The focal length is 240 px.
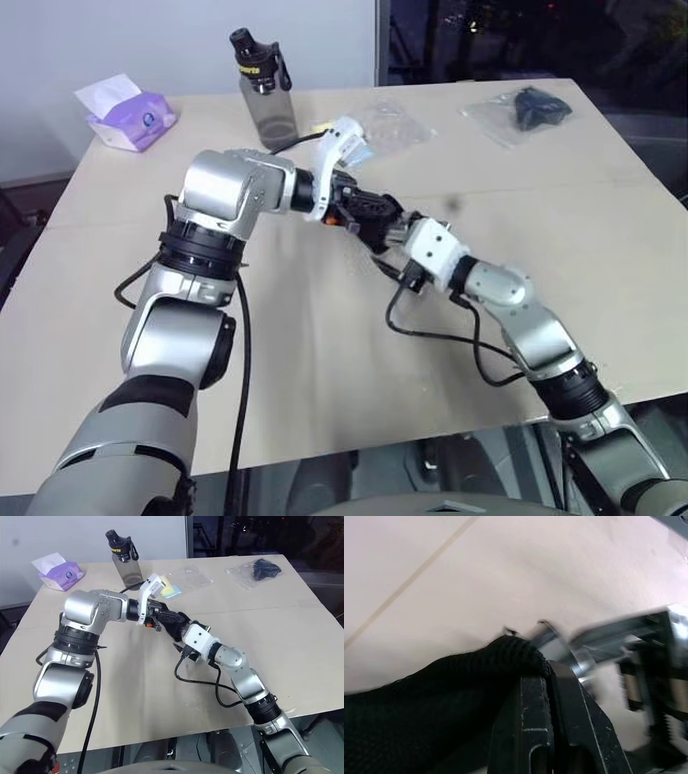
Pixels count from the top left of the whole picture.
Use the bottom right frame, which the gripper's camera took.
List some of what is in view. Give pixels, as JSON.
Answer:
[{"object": "black drawstring pouch", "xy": [414, 705]}]

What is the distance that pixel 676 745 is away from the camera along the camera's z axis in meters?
0.132

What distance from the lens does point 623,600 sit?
351mm

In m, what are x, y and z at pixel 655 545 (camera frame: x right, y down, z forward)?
(0.274, -0.196, 0.473)

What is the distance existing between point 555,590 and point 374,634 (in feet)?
0.681

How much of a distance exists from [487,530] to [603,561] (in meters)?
0.187

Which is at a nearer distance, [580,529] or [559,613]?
[559,613]

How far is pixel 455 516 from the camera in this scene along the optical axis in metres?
0.315

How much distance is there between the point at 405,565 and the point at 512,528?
0.530 ft

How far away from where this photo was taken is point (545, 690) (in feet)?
0.235

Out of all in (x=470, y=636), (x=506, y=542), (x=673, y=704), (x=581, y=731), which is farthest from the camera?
(x=506, y=542)

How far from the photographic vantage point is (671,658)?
12.0cm

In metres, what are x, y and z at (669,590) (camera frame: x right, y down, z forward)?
(0.260, -0.092, 0.408)

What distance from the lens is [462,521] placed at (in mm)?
315

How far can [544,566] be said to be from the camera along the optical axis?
32.5 centimetres

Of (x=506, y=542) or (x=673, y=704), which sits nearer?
(x=673, y=704)

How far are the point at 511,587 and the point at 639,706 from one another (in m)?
0.193

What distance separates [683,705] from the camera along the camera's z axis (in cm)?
12.0
